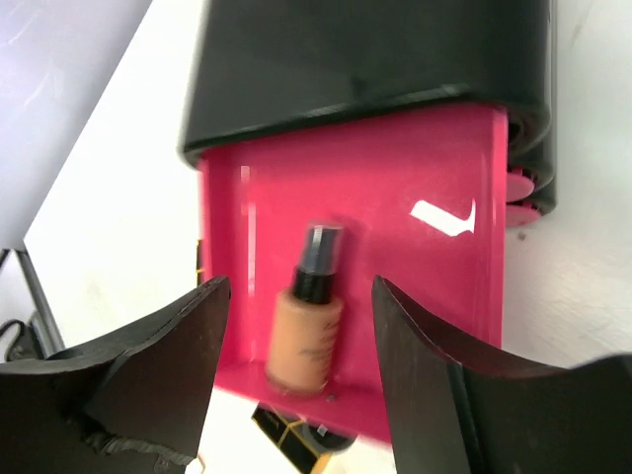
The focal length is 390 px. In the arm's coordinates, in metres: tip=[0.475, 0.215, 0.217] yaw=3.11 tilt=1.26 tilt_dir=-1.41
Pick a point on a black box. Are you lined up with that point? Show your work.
Black box: at (365, 50)
Going straight down, the gripper lands at: (433, 331)
Gap right in the image ≈ 0.027 m (measured parallel to the ground, though from here the point appears left of the landing spot)
Gap up in the image ≈ 0.111 m
Image right, in the arm's axes = (cos(yaw), sin(yaw)) = (cos(3.11), sin(3.11)) = (-1.000, 0.032)
Image up, in the arm's axes = (-sin(yaw), cos(yaw)) = (-0.032, -1.000)
Move = gap right · image right + gap up · image up = 0.027 · (-1.000, 0.032) + 0.111 · (-0.032, -1.000) = (-0.031, -0.110) m
New position = tip + move = (0.475, 0.215) + (-0.031, -0.110) = (0.444, 0.105) m
Distance to move = √((-0.031)² + (-0.110)²) = 0.114 m
Lined up (within 0.02 m)? 0.114 ≥ 0.02, so no
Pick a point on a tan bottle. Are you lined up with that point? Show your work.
Tan bottle: at (304, 341)
Going straight down, the gripper lands at: (433, 331)
Gap right in the image ≈ -0.038 m
Gap up in the image ≈ -0.015 m
Image right, in the arm's axes = (cos(yaw), sin(yaw)) = (cos(3.11), sin(3.11)) = (-1.000, 0.032)
Image up, in the arm's axes = (-sin(yaw), cos(yaw)) = (-0.032, -1.000)
Move = gap right · image right + gap up · image up = -0.038 · (-1.000, 0.032) + (-0.015) · (-0.032, -1.000) = (0.038, 0.014) m
New position = tip + move = (0.475, 0.215) + (0.038, 0.014) = (0.513, 0.229) m
Distance to move = √(0.038² + 0.014²) = 0.040 m
Lined up (within 0.02 m)? 0.040 ≥ 0.02, so no
